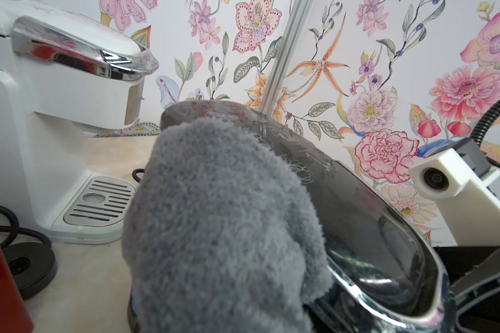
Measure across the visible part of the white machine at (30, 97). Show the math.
True span ≈ 20.5 cm
Edge pixels: (10, 208), (48, 5)
Span in pixels = sqrt((48 - 10)^2 + (208 - 5)^2) = 207 px
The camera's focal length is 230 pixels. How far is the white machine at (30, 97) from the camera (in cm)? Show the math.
Depth = focal length * true span / span in pixels = 230 * 20.5 / 207 = 22.8 cm
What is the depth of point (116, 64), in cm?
21.7
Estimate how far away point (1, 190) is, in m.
0.244
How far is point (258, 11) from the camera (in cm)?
62.4
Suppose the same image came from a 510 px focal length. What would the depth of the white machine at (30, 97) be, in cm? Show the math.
Depth = focal length * true span / span in pixels = 510 * 20.5 / 207 = 50.5 cm
